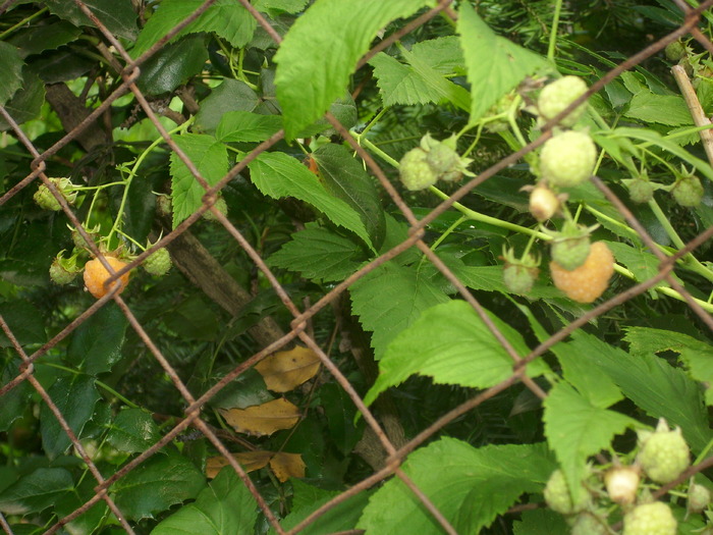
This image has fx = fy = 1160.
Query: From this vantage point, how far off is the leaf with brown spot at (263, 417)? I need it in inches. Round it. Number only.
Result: 23
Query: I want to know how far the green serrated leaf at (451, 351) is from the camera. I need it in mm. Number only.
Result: 344
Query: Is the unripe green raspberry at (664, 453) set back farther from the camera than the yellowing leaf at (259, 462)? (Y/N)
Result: N
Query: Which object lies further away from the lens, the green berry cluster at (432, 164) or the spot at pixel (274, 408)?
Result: spot at pixel (274, 408)
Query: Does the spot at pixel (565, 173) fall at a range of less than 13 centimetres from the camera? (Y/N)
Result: N
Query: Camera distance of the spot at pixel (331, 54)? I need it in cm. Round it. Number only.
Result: 34
